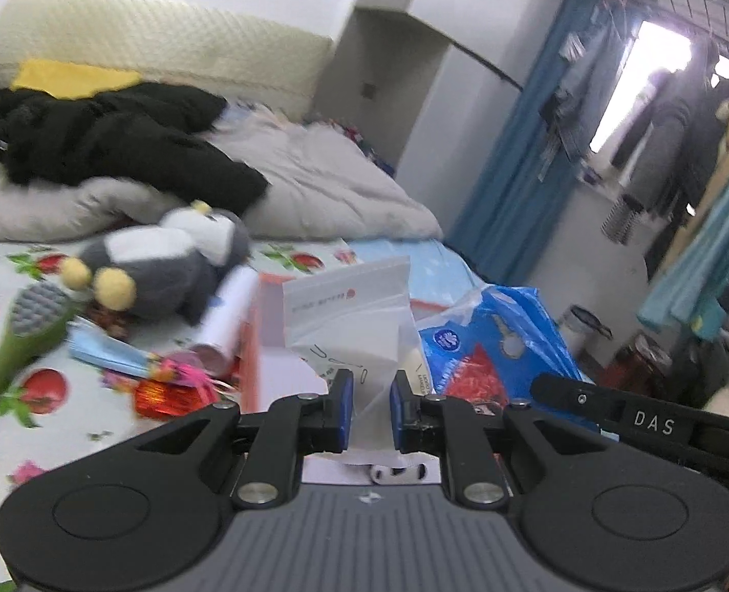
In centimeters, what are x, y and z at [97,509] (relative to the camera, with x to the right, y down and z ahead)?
(-4.5, 3.6, 4.5)

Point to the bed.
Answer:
(9,429)

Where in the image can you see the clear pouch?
[352, 316]

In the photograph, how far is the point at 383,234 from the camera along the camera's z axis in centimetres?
99.9

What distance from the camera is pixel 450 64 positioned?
5.742 ft

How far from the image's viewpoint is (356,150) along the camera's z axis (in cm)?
138.1

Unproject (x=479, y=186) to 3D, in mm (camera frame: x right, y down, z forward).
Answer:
(786, -747, 2463)

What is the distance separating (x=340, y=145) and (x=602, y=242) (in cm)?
169.4

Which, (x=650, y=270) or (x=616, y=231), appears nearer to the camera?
(x=650, y=270)

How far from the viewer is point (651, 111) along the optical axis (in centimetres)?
115.5

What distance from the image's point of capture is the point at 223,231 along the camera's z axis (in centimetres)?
57.1

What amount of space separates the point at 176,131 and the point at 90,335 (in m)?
0.434

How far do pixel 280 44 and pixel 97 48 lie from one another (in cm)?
95.7

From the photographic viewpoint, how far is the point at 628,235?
1532 millimetres

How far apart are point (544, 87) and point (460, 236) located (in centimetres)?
122.0

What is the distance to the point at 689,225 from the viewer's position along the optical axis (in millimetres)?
901

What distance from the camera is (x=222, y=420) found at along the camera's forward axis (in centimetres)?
8.5

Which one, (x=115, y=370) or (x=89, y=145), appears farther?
(x=89, y=145)
